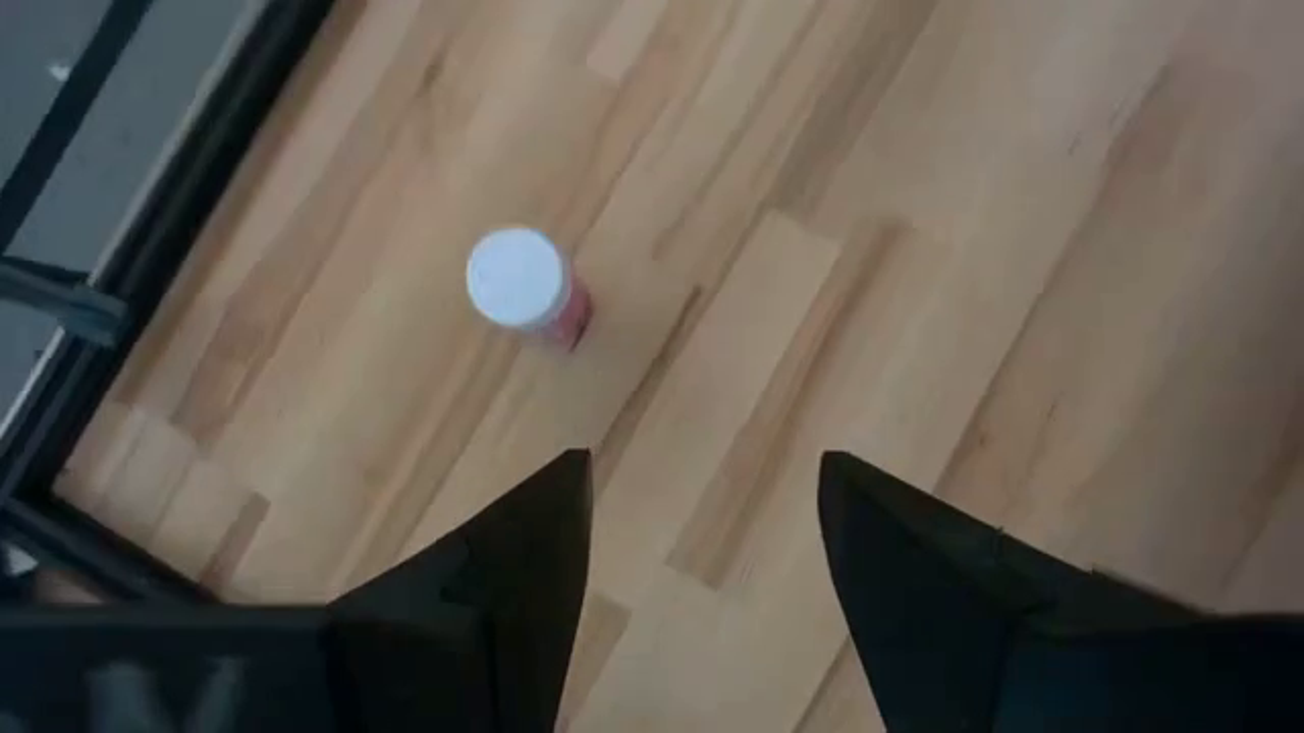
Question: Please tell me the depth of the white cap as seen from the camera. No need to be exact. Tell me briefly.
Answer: 25 cm from the camera.

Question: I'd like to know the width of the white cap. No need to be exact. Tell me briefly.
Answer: Approximately 4 cm.

